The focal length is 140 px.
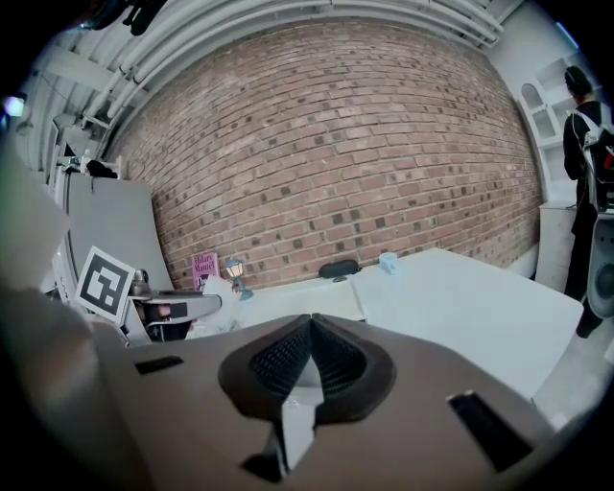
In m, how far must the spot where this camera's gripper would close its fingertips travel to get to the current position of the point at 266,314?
0.23

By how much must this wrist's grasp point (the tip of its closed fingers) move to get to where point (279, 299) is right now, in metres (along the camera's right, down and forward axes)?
(-0.069, 0.090, 0.245)

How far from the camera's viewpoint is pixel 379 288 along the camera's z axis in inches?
16.15

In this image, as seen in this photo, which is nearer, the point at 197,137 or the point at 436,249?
the point at 436,249

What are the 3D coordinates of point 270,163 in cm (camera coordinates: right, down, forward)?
(-17.2, -35.1, 57.5)

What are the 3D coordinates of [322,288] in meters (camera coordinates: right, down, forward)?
(0.034, 0.113, 0.357)

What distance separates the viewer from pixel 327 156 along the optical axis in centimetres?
55.4

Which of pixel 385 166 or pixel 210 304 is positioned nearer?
pixel 210 304

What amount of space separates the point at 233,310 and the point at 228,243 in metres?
0.53

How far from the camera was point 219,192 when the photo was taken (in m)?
0.61

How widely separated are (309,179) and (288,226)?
21.8 cm

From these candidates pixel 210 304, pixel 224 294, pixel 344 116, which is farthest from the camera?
pixel 344 116

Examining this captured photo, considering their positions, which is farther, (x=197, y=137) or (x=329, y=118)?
(x=197, y=137)

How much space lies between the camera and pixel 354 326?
84 mm

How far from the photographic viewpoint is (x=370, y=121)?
1.673ft

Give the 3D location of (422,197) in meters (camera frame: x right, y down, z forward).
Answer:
(0.516, -0.213, 0.547)

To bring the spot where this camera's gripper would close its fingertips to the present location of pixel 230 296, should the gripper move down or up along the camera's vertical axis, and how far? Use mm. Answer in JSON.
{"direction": "down", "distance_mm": 30}

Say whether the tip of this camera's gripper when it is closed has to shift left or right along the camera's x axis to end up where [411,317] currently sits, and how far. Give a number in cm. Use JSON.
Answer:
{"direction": "right", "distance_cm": 22.5}

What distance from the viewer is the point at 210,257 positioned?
63.2 cm

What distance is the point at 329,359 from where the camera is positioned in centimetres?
7.9

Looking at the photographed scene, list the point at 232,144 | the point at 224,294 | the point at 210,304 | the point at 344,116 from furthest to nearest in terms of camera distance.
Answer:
1. the point at 232,144
2. the point at 344,116
3. the point at 224,294
4. the point at 210,304

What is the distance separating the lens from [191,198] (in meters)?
0.63

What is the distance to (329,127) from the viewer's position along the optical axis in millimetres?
531

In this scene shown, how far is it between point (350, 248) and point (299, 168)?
15.97 inches

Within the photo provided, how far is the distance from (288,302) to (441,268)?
493mm

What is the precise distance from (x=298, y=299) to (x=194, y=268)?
64.3 centimetres

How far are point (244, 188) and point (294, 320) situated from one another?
25.80 inches
